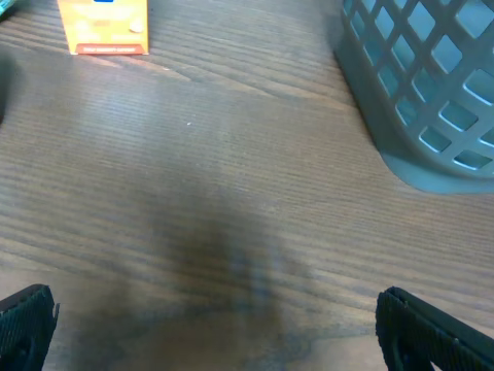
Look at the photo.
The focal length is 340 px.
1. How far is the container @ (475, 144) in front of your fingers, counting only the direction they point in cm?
The container @ (475, 144) lies ahead of the gripper tips, along the gripper axis, by 13 cm.
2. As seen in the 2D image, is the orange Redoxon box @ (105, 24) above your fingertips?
Yes.
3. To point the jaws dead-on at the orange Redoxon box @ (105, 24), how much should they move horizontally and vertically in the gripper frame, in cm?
In the gripper frame, pointing the fingers straight at the orange Redoxon box @ (105, 24) calls for a shift of 9 cm to the left and 7 cm up.
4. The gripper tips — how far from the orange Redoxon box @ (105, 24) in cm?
The orange Redoxon box is located 26 cm from the end effector's fingertips.
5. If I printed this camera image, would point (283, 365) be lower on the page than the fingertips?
Yes.
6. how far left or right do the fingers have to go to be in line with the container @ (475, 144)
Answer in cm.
For the fingers to line up with the container @ (475, 144), the hand should shift 17 cm to the right.
